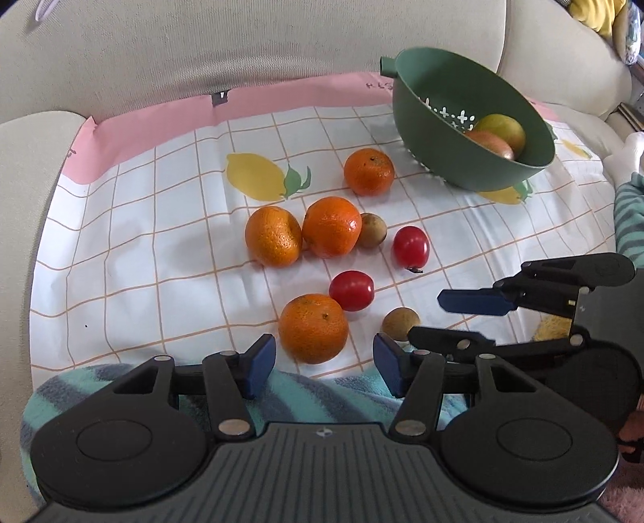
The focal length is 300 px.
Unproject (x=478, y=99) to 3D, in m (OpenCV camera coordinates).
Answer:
(0.205, -0.225, 0.314)

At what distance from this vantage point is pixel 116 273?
0.668 feet

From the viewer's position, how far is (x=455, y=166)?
24.4 centimetres

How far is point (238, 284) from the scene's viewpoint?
0.726 ft

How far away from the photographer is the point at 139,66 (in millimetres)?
276

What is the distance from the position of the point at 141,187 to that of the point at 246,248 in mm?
139

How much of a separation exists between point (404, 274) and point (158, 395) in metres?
0.212

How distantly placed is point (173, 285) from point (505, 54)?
703 millimetres

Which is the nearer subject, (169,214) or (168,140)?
(169,214)

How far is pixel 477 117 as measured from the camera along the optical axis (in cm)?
33.3

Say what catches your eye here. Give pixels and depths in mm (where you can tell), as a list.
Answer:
- checked cloth (161, 250): 221 mm
- green colander (471, 121)
- teal striped blanket (314, 394)

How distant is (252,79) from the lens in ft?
1.161

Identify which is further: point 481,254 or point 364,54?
point 364,54

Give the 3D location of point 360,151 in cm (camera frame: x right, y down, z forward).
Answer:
(3.1, -10.2, 24.6)

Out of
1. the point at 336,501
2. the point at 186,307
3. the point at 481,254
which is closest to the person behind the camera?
the point at 336,501

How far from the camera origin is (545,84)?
480 mm

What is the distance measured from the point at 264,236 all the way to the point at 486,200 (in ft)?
0.778

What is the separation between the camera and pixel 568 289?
13.1cm
